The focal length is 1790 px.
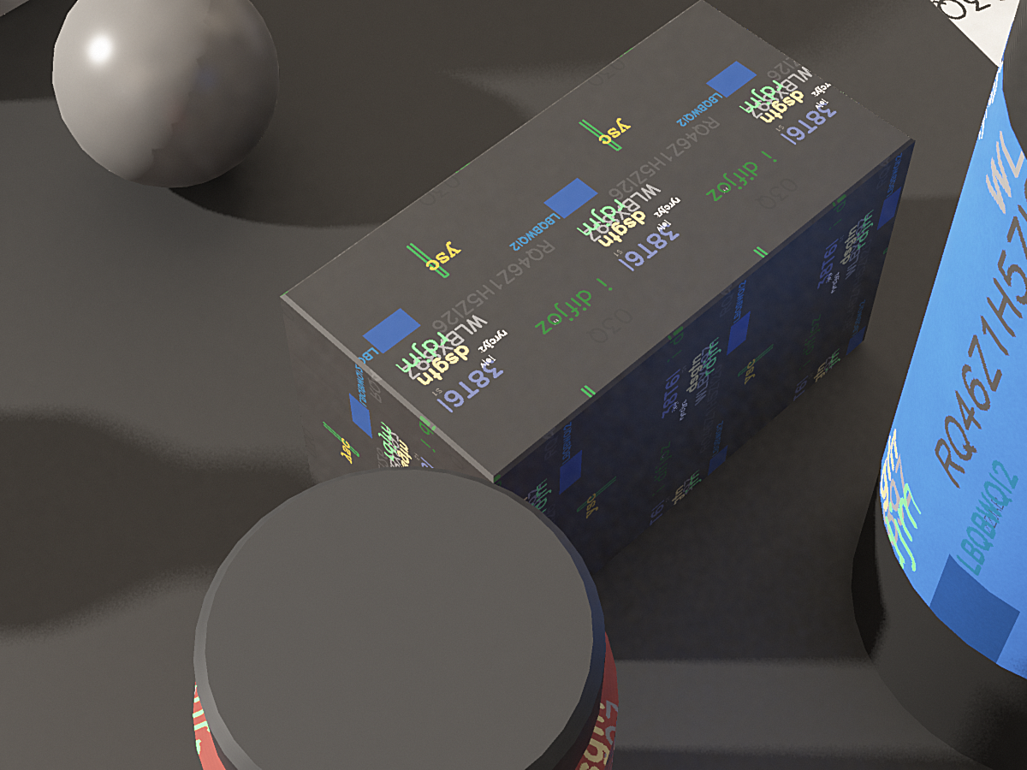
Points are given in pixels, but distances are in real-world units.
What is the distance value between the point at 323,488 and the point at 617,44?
255 millimetres

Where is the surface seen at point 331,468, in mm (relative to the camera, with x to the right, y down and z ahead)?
(-40, 19, 398)

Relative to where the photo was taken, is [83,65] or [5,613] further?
[83,65]

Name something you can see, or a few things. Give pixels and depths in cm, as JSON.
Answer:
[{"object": "box", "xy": [609, 286], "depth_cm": 35.9}]

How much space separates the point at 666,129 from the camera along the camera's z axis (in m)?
0.384

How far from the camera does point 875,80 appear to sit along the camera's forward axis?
49.4 cm

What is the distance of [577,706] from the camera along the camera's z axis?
0.260 meters

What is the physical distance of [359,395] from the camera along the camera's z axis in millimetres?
358

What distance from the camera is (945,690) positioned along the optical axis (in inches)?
14.35

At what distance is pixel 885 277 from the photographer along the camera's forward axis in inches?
17.83

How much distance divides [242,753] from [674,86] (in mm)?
195

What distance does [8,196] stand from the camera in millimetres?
470

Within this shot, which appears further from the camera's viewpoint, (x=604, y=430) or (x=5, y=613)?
(x=5, y=613)

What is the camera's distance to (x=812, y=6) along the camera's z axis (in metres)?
0.512

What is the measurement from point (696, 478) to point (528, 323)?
78 millimetres

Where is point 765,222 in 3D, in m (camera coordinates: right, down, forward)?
(0.052, -0.033, 0.369)

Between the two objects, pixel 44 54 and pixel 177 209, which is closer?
pixel 177 209

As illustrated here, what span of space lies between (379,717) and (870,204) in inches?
7.19
